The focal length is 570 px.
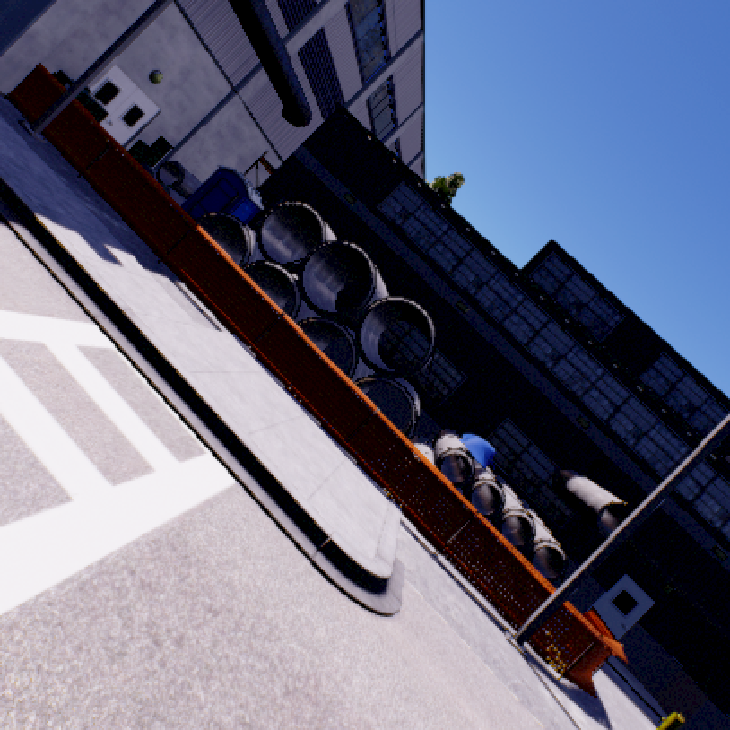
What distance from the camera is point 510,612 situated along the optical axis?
1256 cm

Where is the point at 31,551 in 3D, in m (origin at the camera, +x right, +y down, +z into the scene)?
(-2.19, 1.20, 3.93)

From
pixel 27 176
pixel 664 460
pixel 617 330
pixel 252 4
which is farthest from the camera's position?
pixel 617 330

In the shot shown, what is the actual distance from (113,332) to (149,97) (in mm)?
13567

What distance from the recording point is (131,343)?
26.4 ft

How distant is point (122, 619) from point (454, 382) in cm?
1811

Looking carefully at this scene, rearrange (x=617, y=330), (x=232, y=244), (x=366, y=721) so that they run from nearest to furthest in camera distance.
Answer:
(x=366, y=721)
(x=232, y=244)
(x=617, y=330)

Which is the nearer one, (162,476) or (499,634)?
(162,476)

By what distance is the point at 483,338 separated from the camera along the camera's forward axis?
21275 millimetres

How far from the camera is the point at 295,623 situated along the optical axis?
19.6 ft

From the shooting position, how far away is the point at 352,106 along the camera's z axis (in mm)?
28670

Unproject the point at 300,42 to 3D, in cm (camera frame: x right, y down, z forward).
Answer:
(-250, -1257, 2110)

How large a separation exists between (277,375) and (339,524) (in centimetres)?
510

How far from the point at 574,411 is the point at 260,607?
57.3ft

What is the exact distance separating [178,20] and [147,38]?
1.11 meters

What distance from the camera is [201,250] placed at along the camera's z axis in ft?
43.4

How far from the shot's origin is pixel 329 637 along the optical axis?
20.7 feet

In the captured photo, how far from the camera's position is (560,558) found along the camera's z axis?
51.1ft

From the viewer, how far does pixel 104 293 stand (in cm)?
815

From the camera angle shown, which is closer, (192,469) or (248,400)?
(192,469)

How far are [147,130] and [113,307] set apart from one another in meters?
13.8

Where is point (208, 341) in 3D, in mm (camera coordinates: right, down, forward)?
(-2888, -483, 10662)

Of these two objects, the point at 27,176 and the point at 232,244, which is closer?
the point at 27,176
